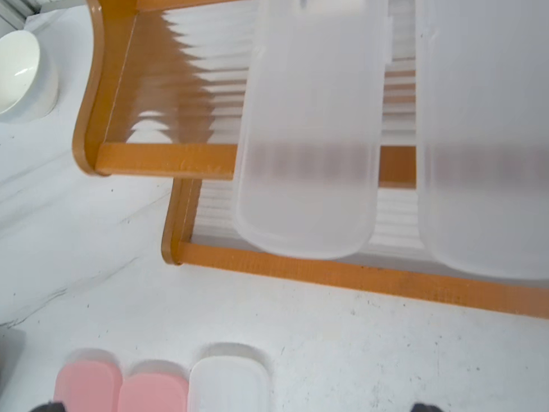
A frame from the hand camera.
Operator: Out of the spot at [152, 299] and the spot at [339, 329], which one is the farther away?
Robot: The spot at [152, 299]
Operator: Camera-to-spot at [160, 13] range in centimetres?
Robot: 28.0cm
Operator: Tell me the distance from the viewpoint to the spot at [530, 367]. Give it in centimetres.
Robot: 30.1cm
